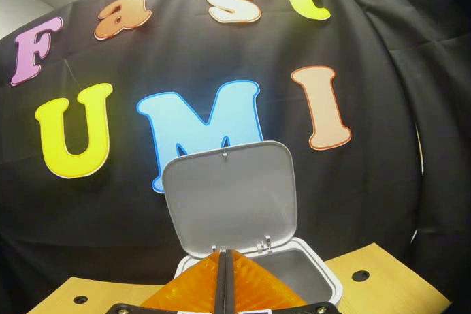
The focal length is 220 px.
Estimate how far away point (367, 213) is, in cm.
62.2
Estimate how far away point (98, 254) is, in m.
0.548
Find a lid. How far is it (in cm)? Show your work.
Location: (229, 184)
Endpoints: (169, 210), (294, 189)
Apparent span = √((294 - 169)² + (210 - 189)²) = 127 px
True span ≈ 17.7 cm
Depth = focal length · true span / apparent span = 220 · 17.7 / 127 = 30.7 cm
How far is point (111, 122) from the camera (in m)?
0.552
